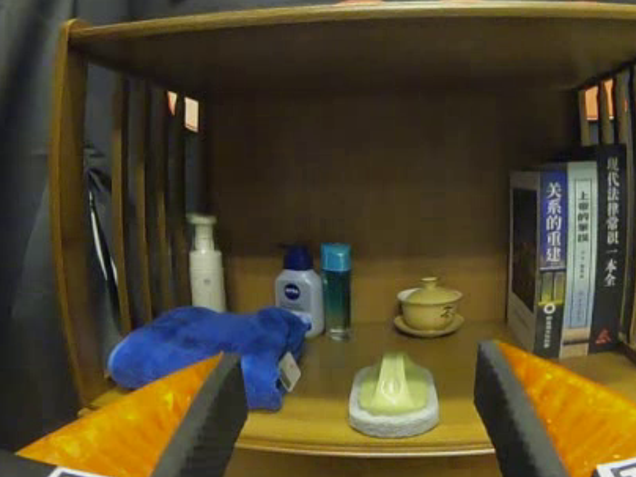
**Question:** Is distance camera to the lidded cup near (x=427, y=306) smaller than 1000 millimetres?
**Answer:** yes

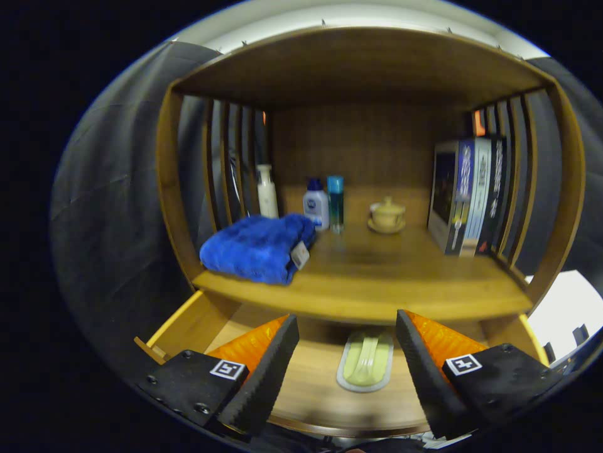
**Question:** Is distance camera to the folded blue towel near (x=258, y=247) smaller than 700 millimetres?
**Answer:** yes

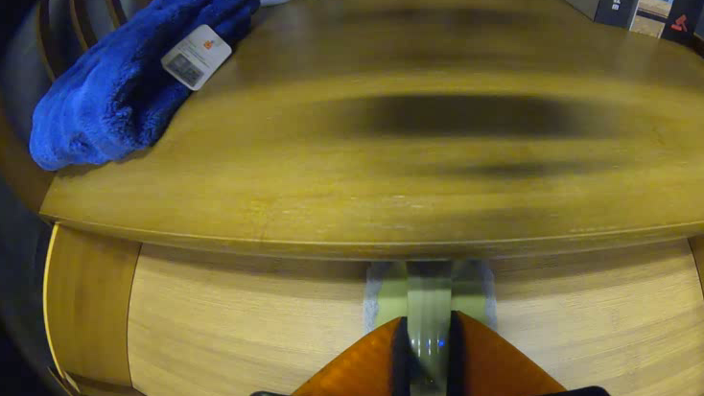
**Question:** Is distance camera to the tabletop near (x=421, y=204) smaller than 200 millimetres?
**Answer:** yes

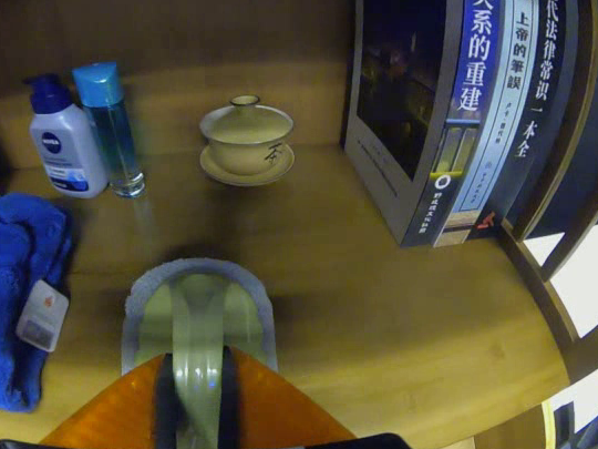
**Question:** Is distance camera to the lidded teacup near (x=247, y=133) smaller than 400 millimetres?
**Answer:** yes

